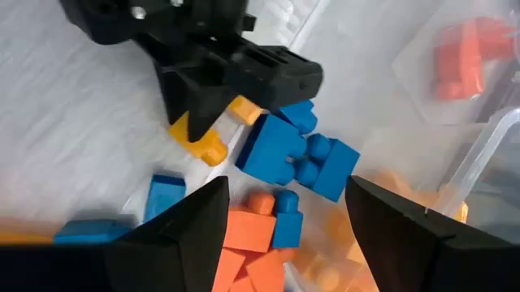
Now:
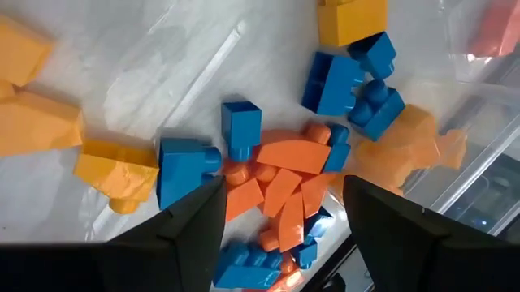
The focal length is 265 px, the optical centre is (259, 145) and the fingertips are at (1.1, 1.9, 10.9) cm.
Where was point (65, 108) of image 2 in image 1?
out of view
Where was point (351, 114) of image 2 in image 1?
[297, 176]
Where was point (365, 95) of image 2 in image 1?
[308, 153]
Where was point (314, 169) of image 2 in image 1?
[258, 246]
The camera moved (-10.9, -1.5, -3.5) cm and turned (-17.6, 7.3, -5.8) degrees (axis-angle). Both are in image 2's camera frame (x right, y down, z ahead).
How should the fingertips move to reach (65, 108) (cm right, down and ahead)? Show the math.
Match in image 1: out of view, so can't triangulate
Depth by eye ≈ 20.5 cm
Right of the camera ≈ -15.2 cm
Down from the camera ≈ -2.9 cm
From the fingertips = (right, down, depth) − fingertips = (-15.2, -2.9, 20.5) − (1.1, 1.9, 10.9) = (-16.3, -4.8, 9.6) cm
Between the fingers? no
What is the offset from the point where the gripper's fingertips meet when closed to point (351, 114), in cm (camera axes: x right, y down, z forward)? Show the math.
Match in image 1: (297, 176)
Lens distortion: small
Corrected for the turn = (297, 176) rotated by (17.6, -7.3, 5.8) degrees = (264, 96)
Shift in x = 264 − 351 = -87 px
Pixels from centre = 264 − 259 = 5 px
Depth = (focal length × move right − pixels from centre × move ahead) ÷ shift = (265 × (-10.9) − 5 × (-3.5)) ÷ (-87) = (-2888.5 − (-17.5)) ÷ (-87) = -2871 ÷ (-87) = 33.0 cm
Right of the camera ≈ 11.6 cm
Down from the camera ≈ -3.8 cm
From the fingertips = (right, down, depth) − fingertips = (11.6, -3.8, 33.0) − (1.1, 1.9, 10.9) = (10.5, -5.7, 22.1) cm
Between the fingers? no
